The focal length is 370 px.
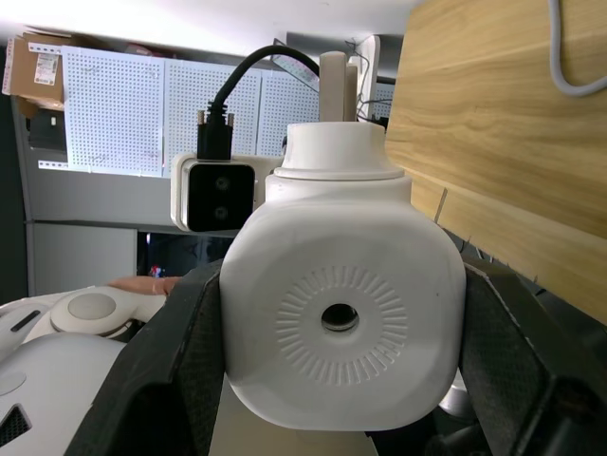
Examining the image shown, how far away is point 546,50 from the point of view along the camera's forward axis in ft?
1.05

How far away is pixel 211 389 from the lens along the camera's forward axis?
76 mm

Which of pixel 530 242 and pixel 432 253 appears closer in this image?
pixel 432 253

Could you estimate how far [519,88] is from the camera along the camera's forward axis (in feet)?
1.15

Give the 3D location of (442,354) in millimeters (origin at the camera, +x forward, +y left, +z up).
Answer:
(83, -31, -28)

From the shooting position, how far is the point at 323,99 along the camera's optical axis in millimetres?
95

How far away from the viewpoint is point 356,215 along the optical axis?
0.258 feet

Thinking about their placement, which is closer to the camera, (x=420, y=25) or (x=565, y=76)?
(x=565, y=76)

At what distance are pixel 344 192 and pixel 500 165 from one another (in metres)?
0.35

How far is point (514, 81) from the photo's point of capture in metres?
0.36

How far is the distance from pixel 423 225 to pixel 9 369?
260 millimetres

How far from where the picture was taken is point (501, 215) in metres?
0.36

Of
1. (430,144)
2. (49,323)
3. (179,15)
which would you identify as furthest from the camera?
(179,15)

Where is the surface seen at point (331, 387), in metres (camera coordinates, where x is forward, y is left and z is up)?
(0.087, -0.006, -0.037)

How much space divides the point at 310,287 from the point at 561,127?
31.7cm

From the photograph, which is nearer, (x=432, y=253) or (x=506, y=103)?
(x=432, y=253)

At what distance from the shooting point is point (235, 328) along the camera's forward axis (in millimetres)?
84

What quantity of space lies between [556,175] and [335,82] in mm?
288

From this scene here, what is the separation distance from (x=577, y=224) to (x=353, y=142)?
0.28 metres

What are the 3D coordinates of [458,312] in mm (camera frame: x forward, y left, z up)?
(83, -35, -18)

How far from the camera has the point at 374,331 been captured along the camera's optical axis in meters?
0.08

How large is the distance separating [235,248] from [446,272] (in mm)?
46

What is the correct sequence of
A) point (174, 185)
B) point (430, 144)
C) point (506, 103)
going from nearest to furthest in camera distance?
point (174, 185) → point (506, 103) → point (430, 144)
